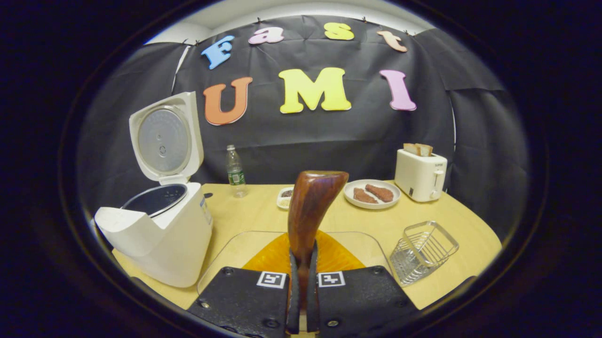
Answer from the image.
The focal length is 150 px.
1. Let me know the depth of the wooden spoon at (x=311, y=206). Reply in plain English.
Approximately 0.084 m.
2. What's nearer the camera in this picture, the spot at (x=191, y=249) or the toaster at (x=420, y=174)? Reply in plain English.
That would be the spot at (x=191, y=249).
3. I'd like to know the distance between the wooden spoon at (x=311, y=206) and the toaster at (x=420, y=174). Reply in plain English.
About 0.480 m.
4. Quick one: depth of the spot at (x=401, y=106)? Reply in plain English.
That's 0.617 m.
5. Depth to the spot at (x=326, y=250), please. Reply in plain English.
I'd estimate 0.099 m.
